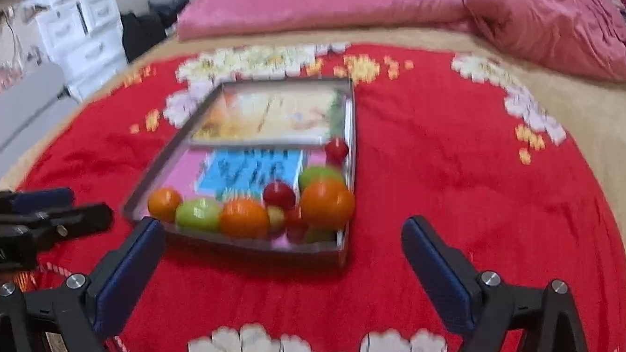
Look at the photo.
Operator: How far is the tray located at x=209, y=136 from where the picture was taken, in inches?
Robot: 14.9 inches.
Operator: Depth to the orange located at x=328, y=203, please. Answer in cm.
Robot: 20.2 centimetres.
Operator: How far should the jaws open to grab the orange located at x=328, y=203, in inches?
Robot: 1.6 inches.
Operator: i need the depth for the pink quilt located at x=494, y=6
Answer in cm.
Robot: 45.1 centimetres.
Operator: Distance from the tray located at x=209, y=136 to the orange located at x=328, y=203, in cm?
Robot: 22.6 centimetres.
